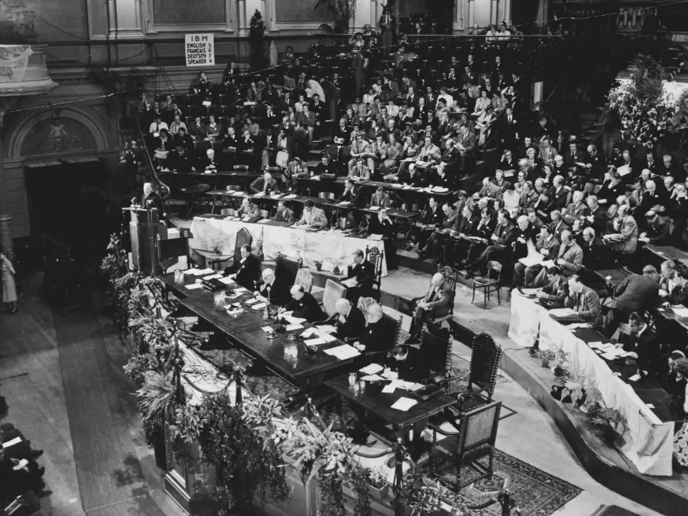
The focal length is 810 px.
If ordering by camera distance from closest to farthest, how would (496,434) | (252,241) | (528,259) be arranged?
(496,434) → (528,259) → (252,241)

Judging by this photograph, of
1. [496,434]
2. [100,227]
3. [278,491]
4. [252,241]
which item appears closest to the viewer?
[278,491]

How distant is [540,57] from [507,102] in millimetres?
1957

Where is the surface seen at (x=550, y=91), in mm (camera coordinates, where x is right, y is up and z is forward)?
(4717, 3810, 18487)

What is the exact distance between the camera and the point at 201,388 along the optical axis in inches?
308

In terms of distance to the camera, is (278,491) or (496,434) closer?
(278,491)

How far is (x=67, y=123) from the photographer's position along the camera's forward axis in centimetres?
1930

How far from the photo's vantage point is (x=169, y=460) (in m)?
8.15

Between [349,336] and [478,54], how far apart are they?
500 inches

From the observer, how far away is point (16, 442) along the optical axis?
26.4ft

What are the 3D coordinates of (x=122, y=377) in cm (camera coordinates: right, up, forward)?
(-299, -162, 1086)

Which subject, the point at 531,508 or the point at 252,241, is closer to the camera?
the point at 531,508

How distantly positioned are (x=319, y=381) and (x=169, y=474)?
180 centimetres

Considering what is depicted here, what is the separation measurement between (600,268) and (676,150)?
15.6 feet

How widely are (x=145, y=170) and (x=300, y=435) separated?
11.8 m

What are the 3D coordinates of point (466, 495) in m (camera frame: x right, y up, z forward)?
(1.16, -2.24, 7.63)

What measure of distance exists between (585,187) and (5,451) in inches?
377

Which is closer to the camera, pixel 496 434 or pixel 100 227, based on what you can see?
pixel 496 434

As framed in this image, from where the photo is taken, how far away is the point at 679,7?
15.9m

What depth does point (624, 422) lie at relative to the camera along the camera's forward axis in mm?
8140

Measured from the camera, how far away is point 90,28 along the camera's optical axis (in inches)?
757

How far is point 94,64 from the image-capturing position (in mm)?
19203

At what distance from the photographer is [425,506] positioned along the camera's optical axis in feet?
19.7
